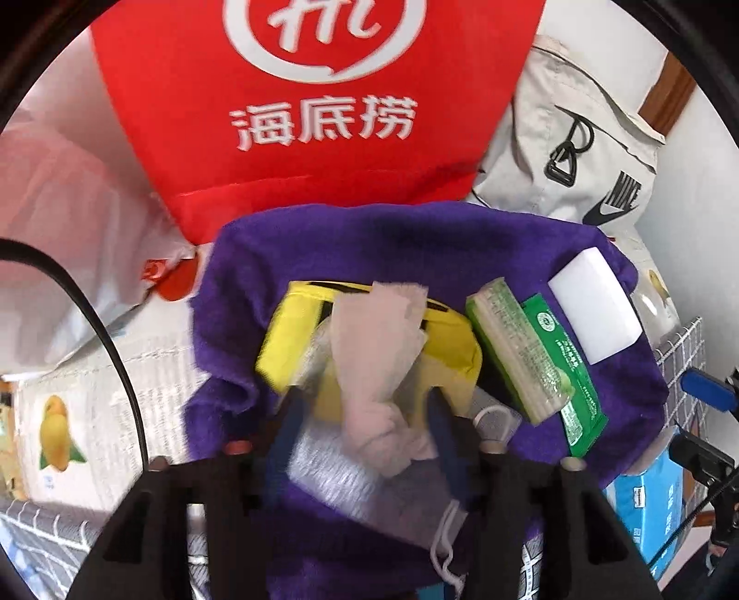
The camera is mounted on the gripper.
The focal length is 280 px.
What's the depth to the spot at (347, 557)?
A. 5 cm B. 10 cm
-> B
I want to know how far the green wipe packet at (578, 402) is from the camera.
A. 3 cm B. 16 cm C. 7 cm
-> B
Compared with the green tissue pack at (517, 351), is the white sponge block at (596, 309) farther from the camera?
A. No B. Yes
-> B
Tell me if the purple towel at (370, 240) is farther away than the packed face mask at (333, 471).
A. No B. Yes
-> B
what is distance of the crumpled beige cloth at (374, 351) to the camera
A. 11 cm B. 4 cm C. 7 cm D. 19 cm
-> A
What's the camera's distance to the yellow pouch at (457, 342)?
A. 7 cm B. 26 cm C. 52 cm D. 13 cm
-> D
